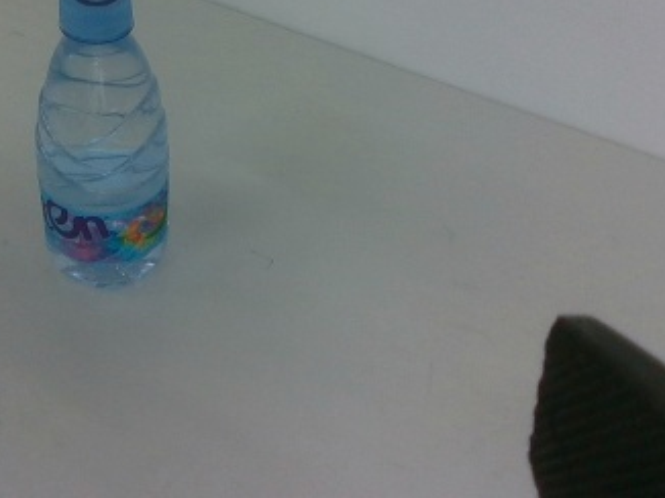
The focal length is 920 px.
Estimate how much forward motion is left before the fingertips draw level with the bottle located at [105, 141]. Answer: 291 mm
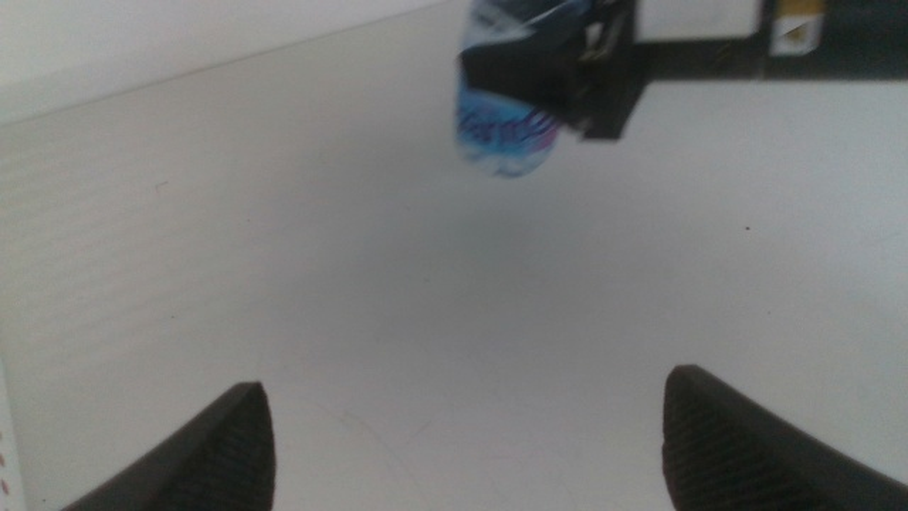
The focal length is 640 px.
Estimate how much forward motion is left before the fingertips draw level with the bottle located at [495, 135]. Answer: 236 mm
